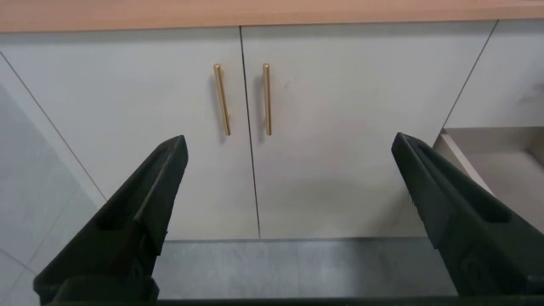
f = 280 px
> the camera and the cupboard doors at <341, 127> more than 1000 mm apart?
No.
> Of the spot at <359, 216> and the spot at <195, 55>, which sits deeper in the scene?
That would be the spot at <359, 216>.
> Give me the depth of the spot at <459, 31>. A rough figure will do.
The camera is 442 mm from the spot at <459, 31>.
